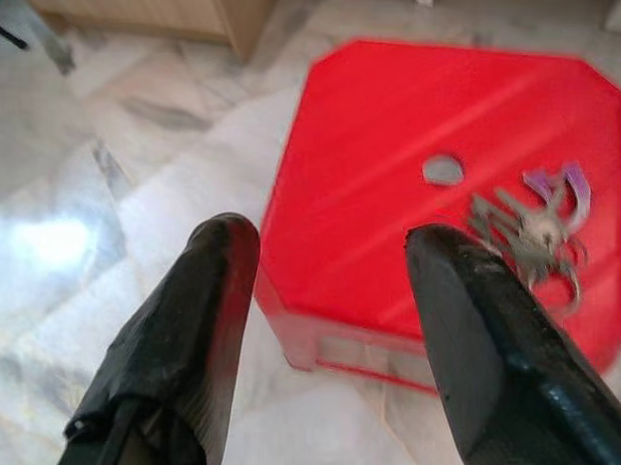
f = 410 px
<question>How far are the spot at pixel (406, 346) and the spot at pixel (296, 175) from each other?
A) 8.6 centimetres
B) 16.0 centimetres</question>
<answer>B</answer>
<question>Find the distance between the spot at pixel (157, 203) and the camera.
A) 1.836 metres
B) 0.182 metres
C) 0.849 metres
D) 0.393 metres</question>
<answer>C</answer>
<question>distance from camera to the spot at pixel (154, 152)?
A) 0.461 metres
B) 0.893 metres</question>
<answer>B</answer>
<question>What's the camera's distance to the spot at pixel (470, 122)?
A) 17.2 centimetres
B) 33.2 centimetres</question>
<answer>B</answer>
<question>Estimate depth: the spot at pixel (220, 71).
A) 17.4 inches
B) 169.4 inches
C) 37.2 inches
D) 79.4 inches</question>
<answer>C</answer>
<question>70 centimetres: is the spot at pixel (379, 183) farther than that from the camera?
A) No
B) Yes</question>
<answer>A</answer>
